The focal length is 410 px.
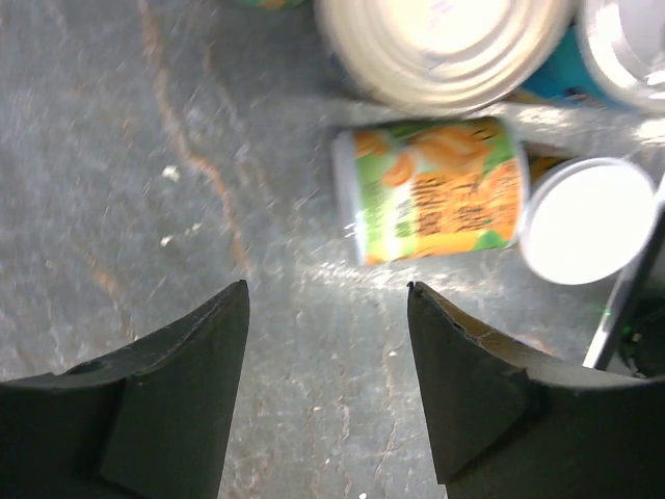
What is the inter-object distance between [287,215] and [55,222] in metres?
0.157

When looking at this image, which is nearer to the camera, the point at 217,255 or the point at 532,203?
the point at 532,203

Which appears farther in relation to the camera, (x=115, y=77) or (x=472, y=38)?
(x=115, y=77)

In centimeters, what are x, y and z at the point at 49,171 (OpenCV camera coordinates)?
(-18.2, -5.1, 25.8)

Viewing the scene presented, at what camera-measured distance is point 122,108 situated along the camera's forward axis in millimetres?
246

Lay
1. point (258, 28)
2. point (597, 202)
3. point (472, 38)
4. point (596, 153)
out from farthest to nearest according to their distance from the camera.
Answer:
point (596, 153)
point (258, 28)
point (597, 202)
point (472, 38)

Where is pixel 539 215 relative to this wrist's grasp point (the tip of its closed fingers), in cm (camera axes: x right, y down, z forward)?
(10.3, -3.4, 4.7)

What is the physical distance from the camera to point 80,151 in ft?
0.834

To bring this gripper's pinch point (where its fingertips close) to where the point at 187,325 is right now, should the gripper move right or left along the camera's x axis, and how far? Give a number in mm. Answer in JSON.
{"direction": "left", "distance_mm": 35}

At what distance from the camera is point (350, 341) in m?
0.308

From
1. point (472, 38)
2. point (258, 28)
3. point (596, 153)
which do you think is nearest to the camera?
point (472, 38)

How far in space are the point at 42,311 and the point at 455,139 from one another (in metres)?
0.307

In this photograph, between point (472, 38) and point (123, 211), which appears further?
point (123, 211)

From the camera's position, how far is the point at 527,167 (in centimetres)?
21.6

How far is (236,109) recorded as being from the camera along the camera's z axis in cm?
24.7

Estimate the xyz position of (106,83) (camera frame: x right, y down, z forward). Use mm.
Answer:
(-135, -100, 240)

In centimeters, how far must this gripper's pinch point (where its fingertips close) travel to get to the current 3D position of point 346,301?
14.9

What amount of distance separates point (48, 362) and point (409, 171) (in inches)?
12.17

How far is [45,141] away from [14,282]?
108 mm

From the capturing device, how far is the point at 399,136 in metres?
0.208

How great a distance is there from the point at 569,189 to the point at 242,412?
28.4cm

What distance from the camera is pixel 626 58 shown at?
5.50 inches

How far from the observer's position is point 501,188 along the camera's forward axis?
7.56 inches

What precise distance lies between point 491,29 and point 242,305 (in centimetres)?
12.6

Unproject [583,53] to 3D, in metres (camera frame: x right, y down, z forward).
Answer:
(0.087, -0.068, 0.139)

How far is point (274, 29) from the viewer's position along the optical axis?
0.759 ft

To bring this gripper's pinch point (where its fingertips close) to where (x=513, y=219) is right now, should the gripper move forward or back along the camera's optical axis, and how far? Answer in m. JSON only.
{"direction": "forward", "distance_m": 0.050}
